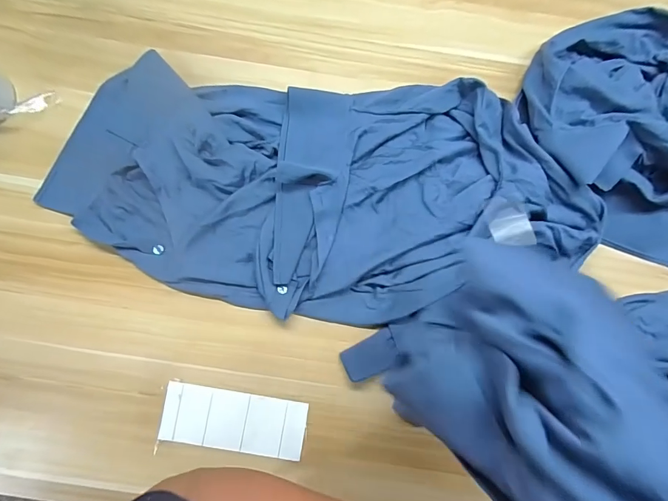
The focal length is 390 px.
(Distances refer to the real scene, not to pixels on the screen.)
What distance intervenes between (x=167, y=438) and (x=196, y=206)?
0.309 metres

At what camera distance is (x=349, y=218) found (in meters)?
0.510

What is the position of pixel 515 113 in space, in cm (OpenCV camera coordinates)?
(24.1, -18.2, 51.4)

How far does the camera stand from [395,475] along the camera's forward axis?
48.7 cm

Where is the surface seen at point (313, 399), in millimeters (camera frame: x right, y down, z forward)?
(-28, 199, 518)

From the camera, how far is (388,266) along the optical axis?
19.66 inches

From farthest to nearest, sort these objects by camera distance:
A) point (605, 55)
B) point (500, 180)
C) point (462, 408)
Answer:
point (605, 55) → point (500, 180) → point (462, 408)

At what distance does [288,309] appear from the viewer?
502 mm

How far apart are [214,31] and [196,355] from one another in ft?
1.504

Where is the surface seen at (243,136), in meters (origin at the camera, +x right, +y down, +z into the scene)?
(-0.124, -0.156, 0.531)

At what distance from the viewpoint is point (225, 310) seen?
52.6cm

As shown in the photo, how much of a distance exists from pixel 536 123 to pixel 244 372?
0.513 meters

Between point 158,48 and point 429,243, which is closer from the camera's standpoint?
point 429,243

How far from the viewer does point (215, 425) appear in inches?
20.14

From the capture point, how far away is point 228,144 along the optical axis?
0.522m

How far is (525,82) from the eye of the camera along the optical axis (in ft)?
1.763

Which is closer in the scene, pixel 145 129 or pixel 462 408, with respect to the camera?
pixel 462 408

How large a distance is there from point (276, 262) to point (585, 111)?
1.455 ft

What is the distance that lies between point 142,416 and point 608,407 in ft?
1.701

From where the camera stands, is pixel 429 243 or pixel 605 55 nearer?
pixel 429 243

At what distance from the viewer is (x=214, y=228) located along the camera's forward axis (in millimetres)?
521

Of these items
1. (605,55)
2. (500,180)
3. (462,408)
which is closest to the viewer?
(462,408)

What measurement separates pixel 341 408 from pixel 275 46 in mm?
516
